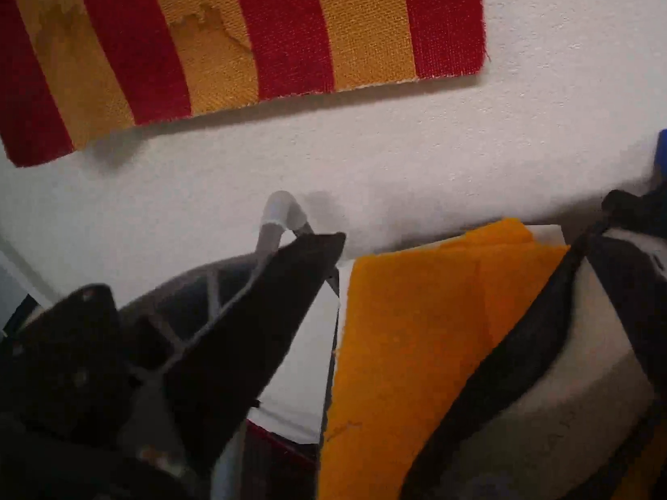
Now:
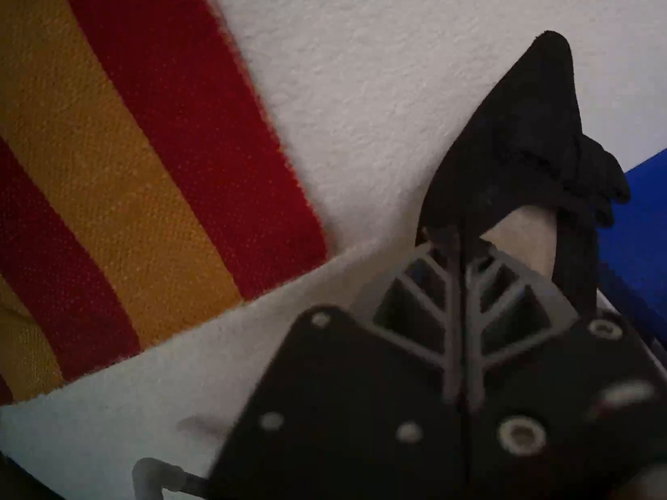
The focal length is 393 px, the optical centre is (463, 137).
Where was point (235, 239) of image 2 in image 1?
[427, 30]
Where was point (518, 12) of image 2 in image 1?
out of view
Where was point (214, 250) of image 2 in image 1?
[411, 33]
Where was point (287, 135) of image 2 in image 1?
out of view
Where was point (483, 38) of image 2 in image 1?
out of view
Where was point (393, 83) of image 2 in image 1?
out of view
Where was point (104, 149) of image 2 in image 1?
out of view
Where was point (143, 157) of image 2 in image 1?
out of view
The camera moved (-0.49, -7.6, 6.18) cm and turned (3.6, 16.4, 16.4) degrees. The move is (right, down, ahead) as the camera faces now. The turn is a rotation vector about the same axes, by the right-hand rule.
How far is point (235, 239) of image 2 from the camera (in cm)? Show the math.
In image 1: (427, 30)
Lens distortion: too large to triangulate
Depth by eye ≈ 15.9 cm
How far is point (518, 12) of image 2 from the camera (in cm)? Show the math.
In image 1: out of view, so can't triangulate
Depth by eye ≈ 19.3 cm
